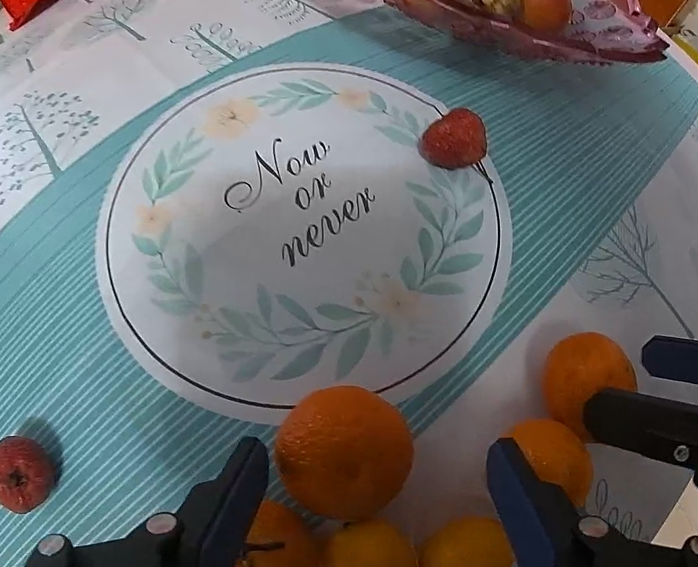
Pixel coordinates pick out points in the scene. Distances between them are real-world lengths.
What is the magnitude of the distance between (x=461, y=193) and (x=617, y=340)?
108mm

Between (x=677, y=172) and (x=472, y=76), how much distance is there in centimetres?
17.4

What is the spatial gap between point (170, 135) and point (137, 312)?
100 mm

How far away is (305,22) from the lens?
244 millimetres

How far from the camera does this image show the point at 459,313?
16.8 centimetres

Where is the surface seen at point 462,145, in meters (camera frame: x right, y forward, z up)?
(0.051, 0.175, 0.065)

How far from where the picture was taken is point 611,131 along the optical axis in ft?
0.755

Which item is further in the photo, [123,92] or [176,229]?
[123,92]

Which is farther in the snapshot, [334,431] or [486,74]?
[486,74]

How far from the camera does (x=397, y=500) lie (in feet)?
0.450

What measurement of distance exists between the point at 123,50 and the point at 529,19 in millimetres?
282

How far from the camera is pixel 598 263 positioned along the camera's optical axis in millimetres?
185

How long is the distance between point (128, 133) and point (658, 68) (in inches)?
18.96

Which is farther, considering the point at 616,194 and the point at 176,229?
the point at 616,194

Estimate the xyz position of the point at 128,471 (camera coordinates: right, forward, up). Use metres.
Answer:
(-0.090, 0.133, -0.072)

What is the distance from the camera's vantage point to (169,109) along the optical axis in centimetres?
20.4

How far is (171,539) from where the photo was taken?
61 mm

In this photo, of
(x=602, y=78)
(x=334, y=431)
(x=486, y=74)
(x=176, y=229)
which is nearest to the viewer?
(x=334, y=431)

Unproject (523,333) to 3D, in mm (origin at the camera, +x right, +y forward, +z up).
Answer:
(77, 167, -21)

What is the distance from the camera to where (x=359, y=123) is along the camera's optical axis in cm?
20.5

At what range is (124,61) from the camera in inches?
8.82

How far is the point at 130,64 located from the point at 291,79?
123 mm

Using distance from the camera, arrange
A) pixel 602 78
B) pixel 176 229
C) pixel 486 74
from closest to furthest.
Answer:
pixel 176 229 → pixel 486 74 → pixel 602 78
